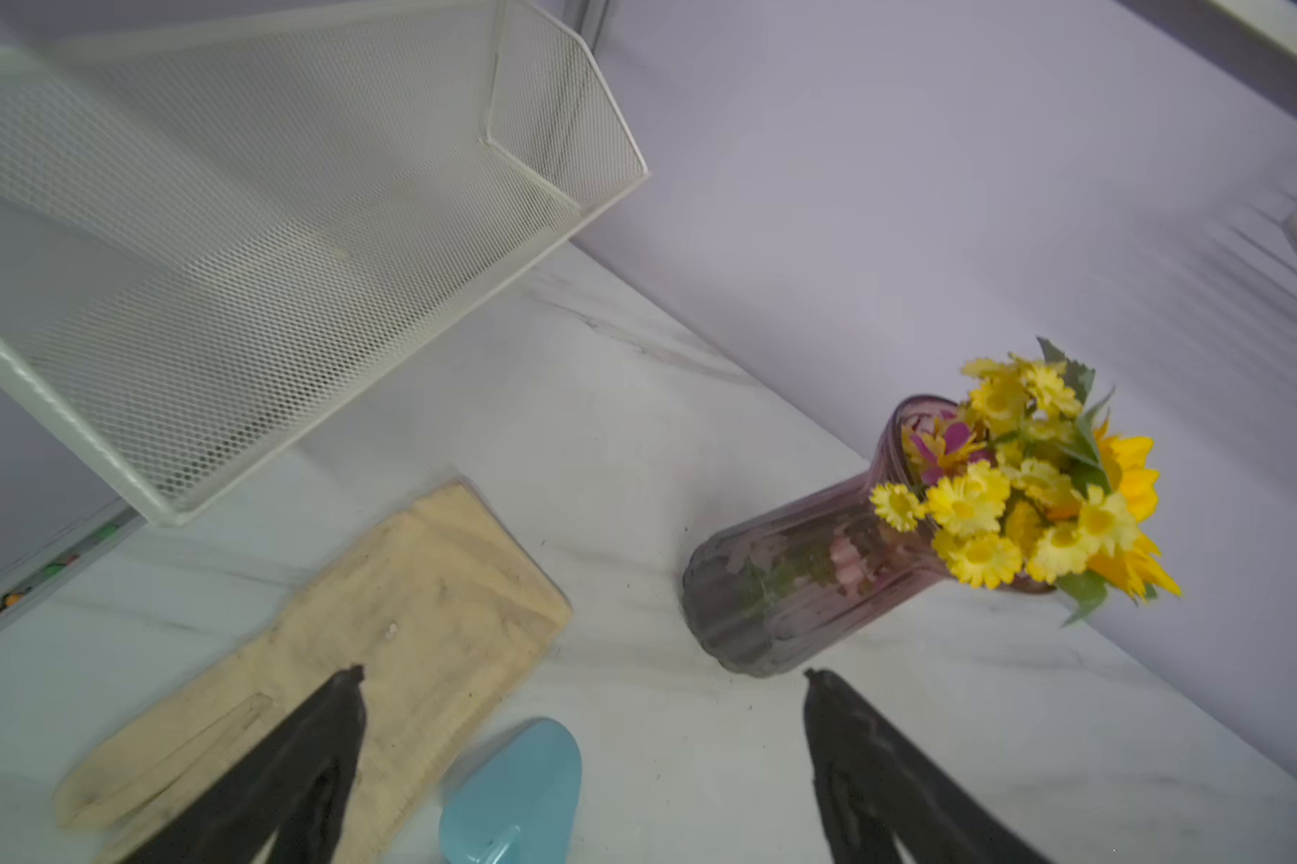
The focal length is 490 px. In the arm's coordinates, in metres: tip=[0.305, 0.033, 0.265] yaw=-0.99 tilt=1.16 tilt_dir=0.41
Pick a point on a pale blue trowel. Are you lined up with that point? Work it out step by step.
Pale blue trowel: at (507, 820)
Spot straight below the gripper: (440, 781)
Offset right in the picture: about 0.035 m
Offset up in the picture: about -0.017 m
Picture right, in the arm's axes = (cos(yaw), sin(yaw)) = (cos(-0.99), sin(-0.99)) = (0.549, -0.836)
Picture up, in the arm's axes = (-sin(yaw), cos(yaw)) = (0.836, 0.549)
Move = offset right * picture right + offset up * picture up = 0.035 * (0.549, -0.836) + (-0.017) * (0.836, 0.549) = (0.005, -0.039) m
New position = tip + move = (0.305, 0.033) + (0.005, -0.039) = (0.310, -0.006) m
Distance to move = sqrt(0.005^2 + (-0.039)^2) = 0.039 m
Lined up (within 0.02 m)? 0.039 >= 0.02, so no
